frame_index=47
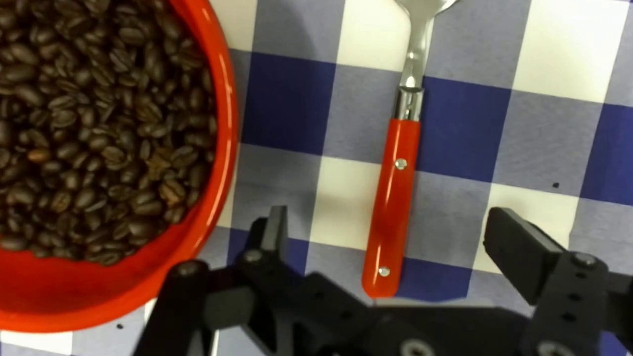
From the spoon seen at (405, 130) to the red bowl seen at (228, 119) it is 7.7 centimetres.
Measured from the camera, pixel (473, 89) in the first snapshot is 16.5 centimetres away.
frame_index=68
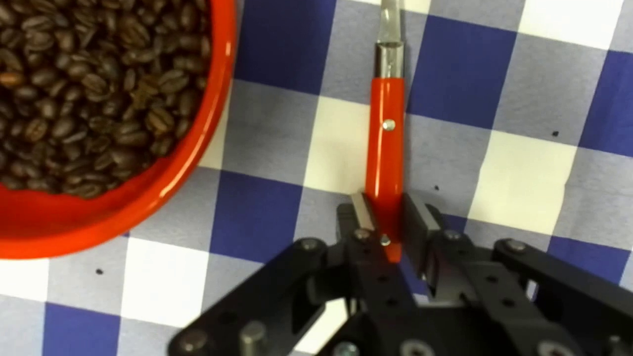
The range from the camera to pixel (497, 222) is 17.4 centimetres.
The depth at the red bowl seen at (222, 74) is 11.5 centimetres.
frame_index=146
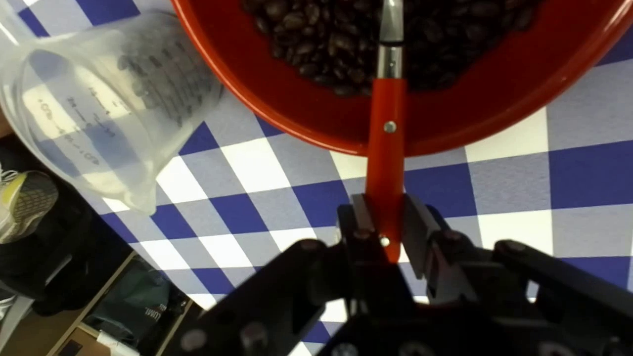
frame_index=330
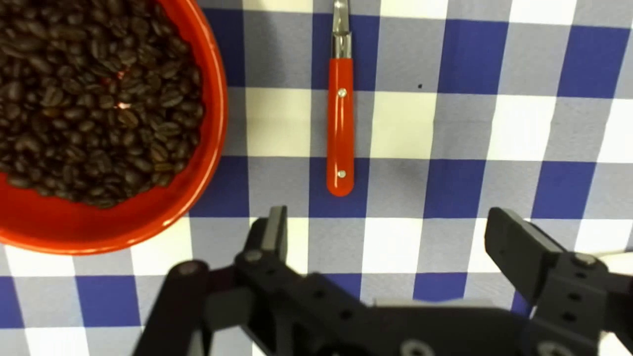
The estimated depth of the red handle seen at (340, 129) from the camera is 22.4 centimetres.
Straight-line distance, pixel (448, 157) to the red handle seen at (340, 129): 7.8 centimetres.
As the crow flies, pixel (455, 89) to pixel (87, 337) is 31.2 centimetres.
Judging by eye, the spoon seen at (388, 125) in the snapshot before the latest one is 15.2 centimetres from the camera.
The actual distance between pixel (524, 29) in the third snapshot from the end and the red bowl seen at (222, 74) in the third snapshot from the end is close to 13.2 centimetres.
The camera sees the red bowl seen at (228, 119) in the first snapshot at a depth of 12.6 centimetres.
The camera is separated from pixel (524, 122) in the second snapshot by 16.6 centimetres.
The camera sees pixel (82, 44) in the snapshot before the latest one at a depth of 16.0 centimetres.
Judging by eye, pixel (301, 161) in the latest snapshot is 23.9 centimetres from the camera.
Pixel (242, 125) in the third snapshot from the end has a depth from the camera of 17.0 centimetres.
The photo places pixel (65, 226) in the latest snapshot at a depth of 19.9 centimetres.
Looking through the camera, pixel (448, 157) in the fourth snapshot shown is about 24.5 centimetres away.
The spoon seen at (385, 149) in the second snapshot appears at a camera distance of 15.8 centimetres.
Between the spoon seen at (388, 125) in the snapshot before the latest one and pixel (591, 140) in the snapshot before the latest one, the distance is 11.9 centimetres.
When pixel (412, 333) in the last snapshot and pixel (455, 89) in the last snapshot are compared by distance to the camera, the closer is pixel (412, 333) in the last snapshot.
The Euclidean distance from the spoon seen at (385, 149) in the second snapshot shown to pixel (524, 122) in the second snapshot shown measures 6.6 centimetres.
